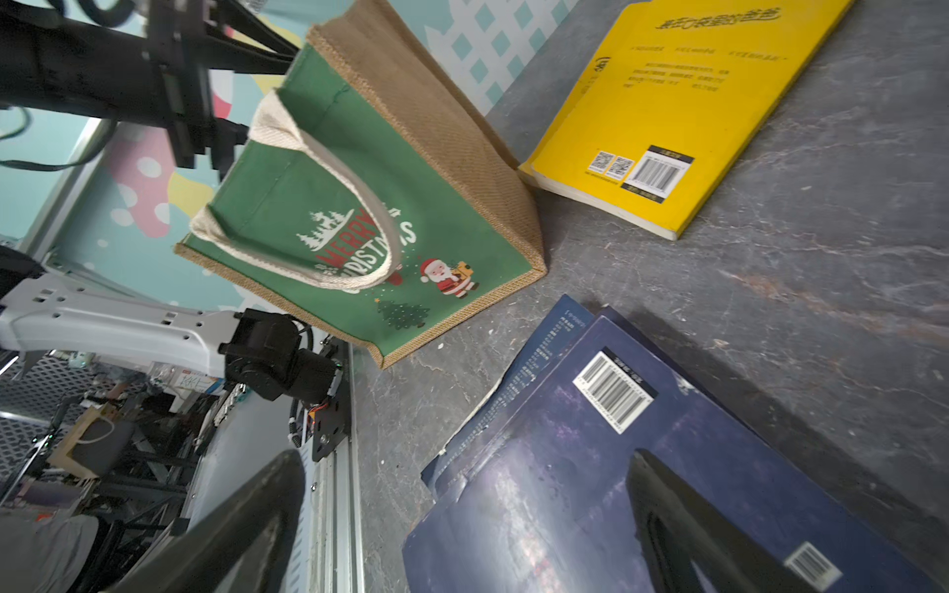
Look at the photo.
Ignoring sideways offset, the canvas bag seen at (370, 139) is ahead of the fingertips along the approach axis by 18.9 centimetres.
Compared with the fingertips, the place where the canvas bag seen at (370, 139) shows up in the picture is higher.
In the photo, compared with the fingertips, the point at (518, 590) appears lower.
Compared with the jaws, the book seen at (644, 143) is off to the right.
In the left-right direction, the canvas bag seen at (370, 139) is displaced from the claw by 6.9 centimetres left.
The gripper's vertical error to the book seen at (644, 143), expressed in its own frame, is 6.5 centimetres up.
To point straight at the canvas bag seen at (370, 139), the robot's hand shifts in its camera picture up.
